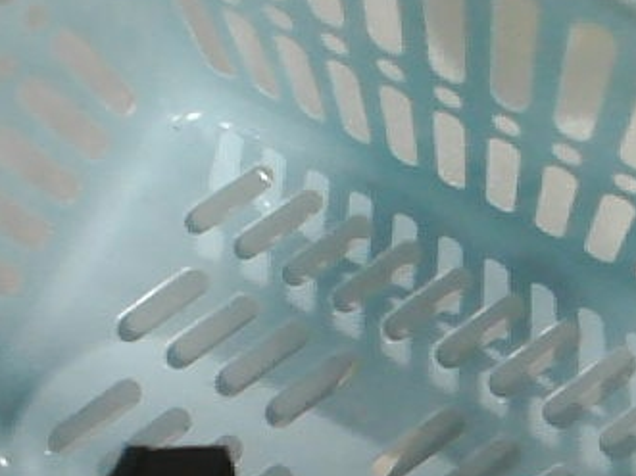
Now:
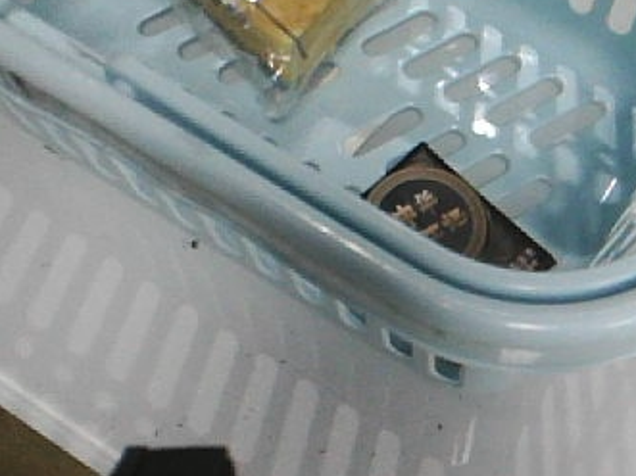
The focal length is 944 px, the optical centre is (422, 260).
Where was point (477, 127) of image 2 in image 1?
[532, 432]
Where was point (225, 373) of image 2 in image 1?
out of view
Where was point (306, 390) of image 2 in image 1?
out of view
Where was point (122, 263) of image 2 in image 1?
out of view
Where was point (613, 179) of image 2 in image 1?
out of view
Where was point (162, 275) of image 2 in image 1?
out of view
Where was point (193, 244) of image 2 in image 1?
out of view
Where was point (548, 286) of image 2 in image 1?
out of view
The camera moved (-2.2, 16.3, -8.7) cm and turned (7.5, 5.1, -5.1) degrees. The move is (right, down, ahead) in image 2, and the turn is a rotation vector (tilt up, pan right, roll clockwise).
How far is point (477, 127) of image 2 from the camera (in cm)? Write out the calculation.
Match in image 1: (532, 432)
Lens distortion: small
Corrected for the turn = (532, 432) rotated by (-7.5, -5.1, 5.1) degrees = (428, 568)
Parallax in y = 568 − 127 = 441 px
Pixels from centre = 568 − 260 = 308 px
Depth = (focal length × move down − pixels from centre × move ahead) ÷ parallax = (944 × 16.3 − 308 × (-8.7)) ÷ 441 = (15387.2 − (-2679.6)) ÷ 441 = 18066.8 ÷ 441 = 41.0 cm
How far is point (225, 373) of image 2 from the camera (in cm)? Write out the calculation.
Match in image 1: out of view, so can't triangulate
Depth ≈ 37.3 cm
